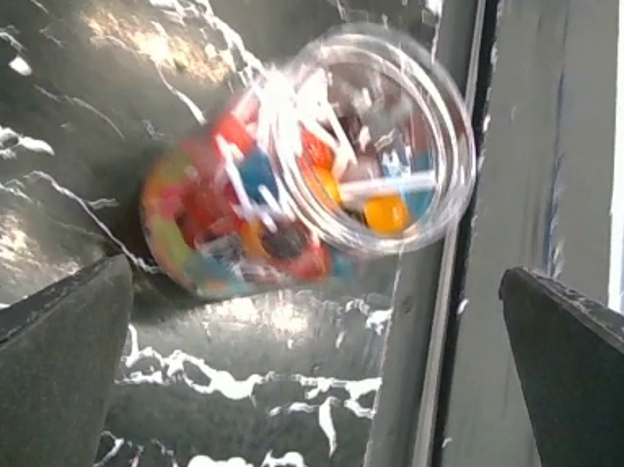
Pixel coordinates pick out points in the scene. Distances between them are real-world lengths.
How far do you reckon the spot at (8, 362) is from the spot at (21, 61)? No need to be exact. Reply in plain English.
About 0.19 m apart.
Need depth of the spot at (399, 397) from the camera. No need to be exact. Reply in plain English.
Estimated at 0.32 m.
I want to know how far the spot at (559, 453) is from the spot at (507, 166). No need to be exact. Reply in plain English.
That's roughly 0.28 m.
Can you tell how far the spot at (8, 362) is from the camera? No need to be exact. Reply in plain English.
Around 0.10 m.
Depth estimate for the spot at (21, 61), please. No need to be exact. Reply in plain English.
0.25 m or so.
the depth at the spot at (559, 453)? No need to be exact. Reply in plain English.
Looks like 0.12 m.
